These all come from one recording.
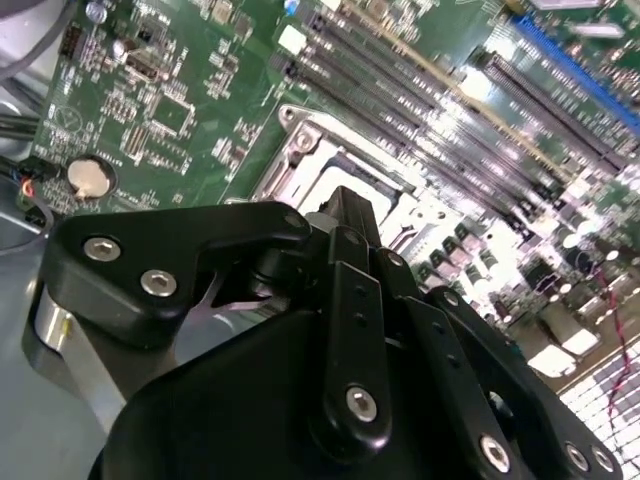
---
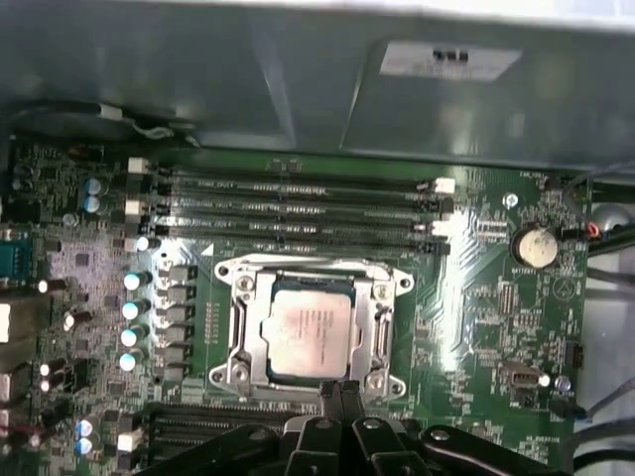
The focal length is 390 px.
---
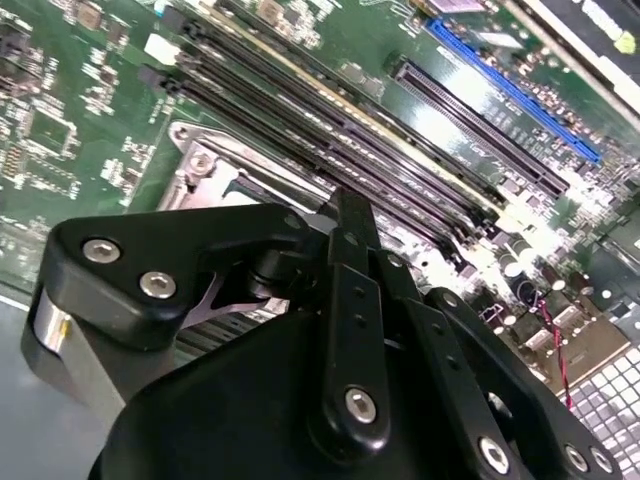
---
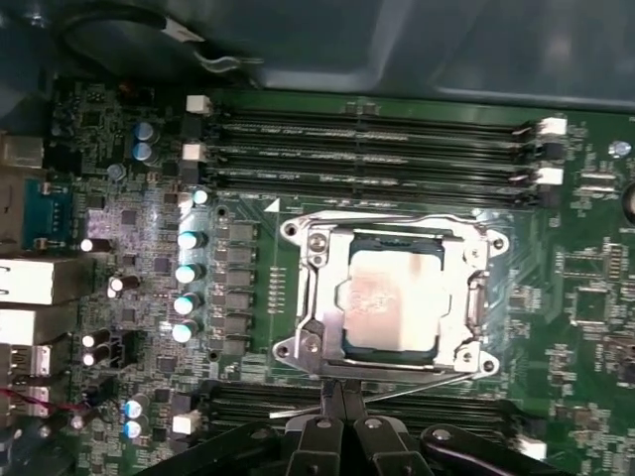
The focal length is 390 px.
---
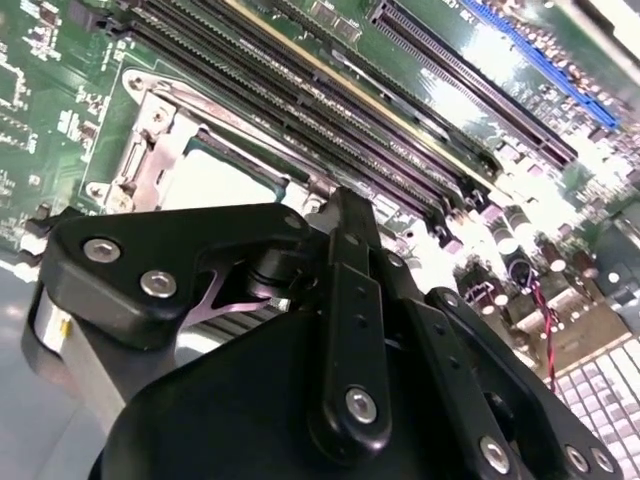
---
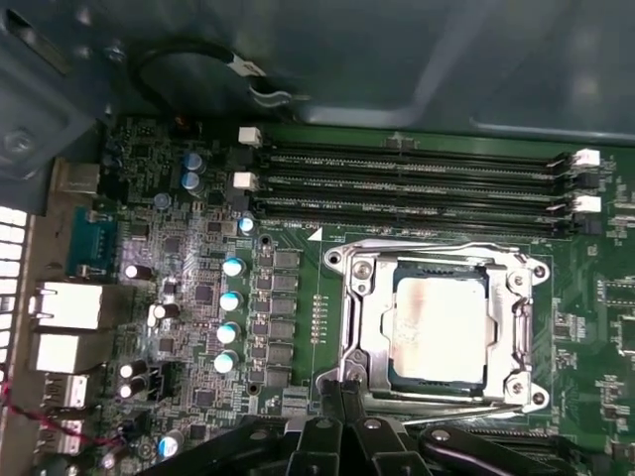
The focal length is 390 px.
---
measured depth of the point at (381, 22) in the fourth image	4.9in
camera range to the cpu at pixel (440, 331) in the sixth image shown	6.7in
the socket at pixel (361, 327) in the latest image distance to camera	6.8in
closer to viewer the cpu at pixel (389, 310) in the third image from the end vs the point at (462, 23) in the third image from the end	the point at (462, 23) in the third image from the end
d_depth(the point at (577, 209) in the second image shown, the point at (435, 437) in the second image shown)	3.5in
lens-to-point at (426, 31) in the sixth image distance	4.8in
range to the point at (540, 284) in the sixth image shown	7.1in
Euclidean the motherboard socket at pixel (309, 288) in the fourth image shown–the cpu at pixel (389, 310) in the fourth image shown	1.5in
